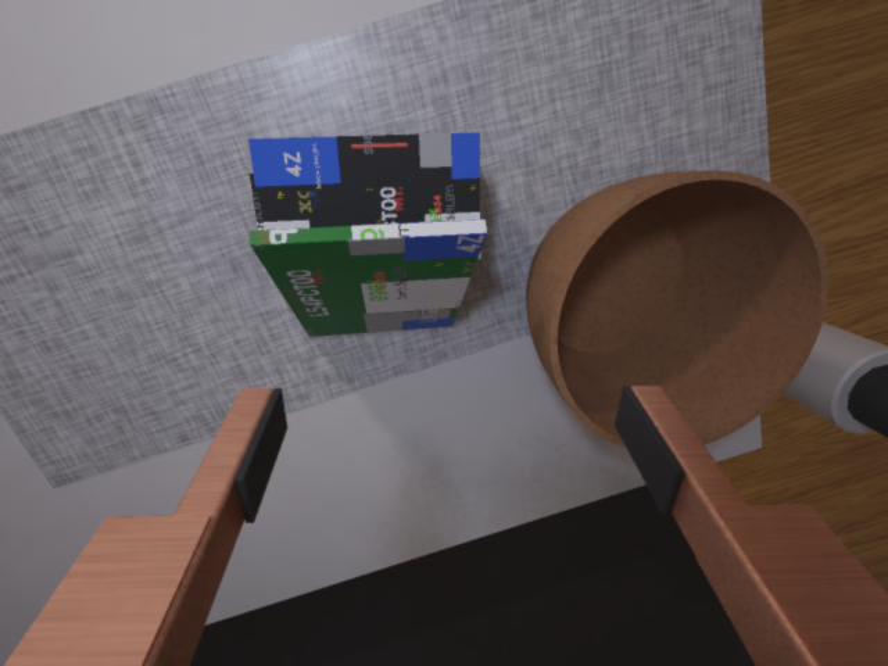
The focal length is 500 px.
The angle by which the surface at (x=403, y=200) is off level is 0 degrees.
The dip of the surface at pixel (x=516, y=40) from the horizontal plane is 0 degrees.
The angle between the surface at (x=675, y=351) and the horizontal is 73 degrees.
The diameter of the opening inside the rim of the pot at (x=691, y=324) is 0.174 m.
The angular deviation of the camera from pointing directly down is 21 degrees.
